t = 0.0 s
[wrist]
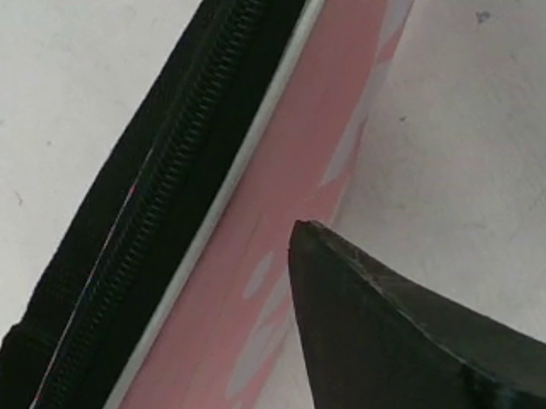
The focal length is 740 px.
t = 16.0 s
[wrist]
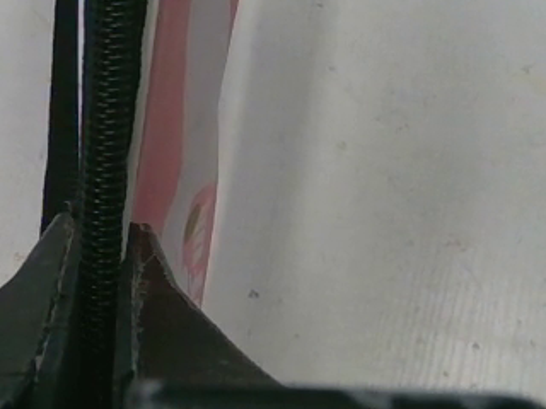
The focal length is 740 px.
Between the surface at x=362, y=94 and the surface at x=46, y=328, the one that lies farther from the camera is the surface at x=362, y=94.
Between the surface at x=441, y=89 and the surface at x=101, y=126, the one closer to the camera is the surface at x=101, y=126.
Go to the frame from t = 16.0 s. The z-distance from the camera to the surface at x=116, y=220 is 11.8cm.
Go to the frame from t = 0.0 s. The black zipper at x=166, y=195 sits 13.6cm from the camera.
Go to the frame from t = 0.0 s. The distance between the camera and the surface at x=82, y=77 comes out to 40.0cm.
